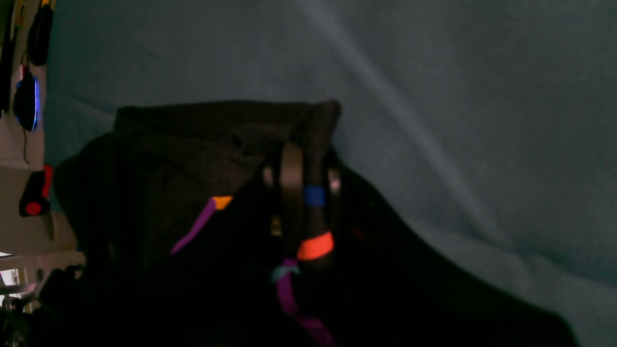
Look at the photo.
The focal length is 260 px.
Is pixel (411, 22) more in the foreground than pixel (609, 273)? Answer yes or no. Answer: no
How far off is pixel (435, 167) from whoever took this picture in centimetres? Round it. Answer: 13 centimetres or so.
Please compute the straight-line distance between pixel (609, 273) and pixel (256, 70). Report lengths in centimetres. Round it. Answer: 20 centimetres
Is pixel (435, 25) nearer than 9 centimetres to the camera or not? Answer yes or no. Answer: no
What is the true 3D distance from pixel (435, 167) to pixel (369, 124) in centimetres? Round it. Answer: About 4 centimetres.
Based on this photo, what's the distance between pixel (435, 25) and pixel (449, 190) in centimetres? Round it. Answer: That's roughly 8 centimetres.
